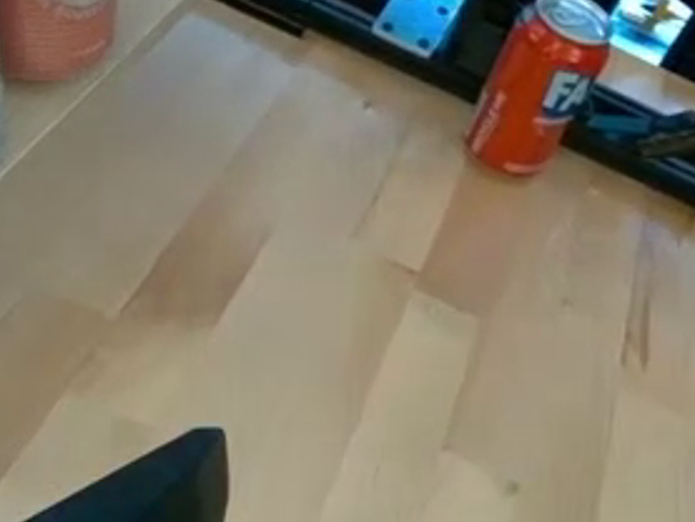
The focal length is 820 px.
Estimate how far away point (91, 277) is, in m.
0.441
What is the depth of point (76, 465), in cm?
37.9
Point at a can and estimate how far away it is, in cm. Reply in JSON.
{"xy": [555, 46], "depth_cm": 50.9}
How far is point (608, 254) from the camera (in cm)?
57.9
